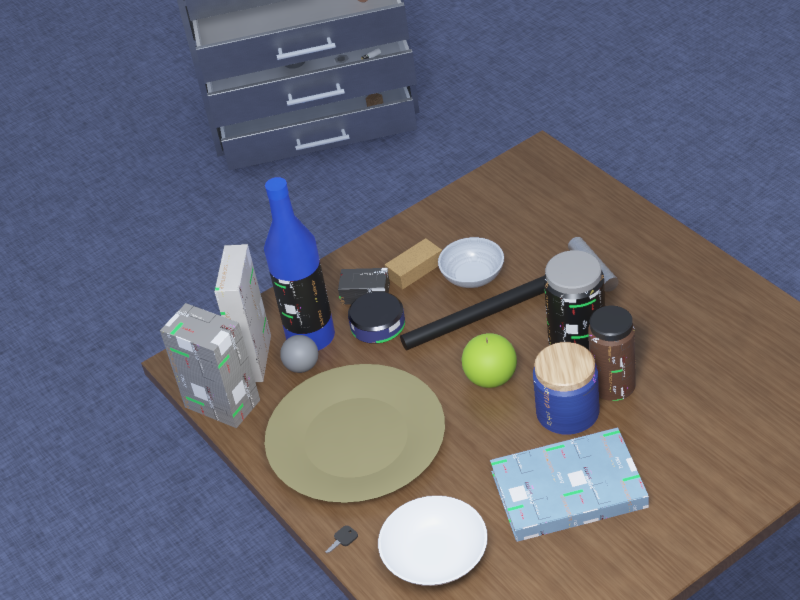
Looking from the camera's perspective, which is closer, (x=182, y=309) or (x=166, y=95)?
(x=182, y=309)

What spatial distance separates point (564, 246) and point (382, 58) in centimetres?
120.8

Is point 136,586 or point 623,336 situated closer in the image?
point 623,336

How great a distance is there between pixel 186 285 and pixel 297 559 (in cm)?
85.4

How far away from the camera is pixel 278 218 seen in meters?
2.136

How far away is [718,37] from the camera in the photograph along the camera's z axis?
392.6cm

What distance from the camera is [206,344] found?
209.5cm

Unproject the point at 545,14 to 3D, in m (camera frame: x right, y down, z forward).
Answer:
(0.395, -0.775, 4.097)

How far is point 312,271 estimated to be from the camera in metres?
2.194

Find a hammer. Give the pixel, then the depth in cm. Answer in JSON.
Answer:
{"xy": [495, 304], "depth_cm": 228.6}

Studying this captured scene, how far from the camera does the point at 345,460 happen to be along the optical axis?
2.123m

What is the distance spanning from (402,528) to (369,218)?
1.642 meters

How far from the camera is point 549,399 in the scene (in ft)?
6.780

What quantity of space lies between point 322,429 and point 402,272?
0.314 metres

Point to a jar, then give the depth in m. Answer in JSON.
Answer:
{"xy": [572, 296], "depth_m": 2.118}

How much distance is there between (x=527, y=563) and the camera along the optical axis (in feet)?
6.447

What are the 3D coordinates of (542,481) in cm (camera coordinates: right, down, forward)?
(19.1, 24.4, 202.8)

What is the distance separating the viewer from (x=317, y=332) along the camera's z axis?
2268 mm

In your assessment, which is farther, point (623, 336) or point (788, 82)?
point (788, 82)
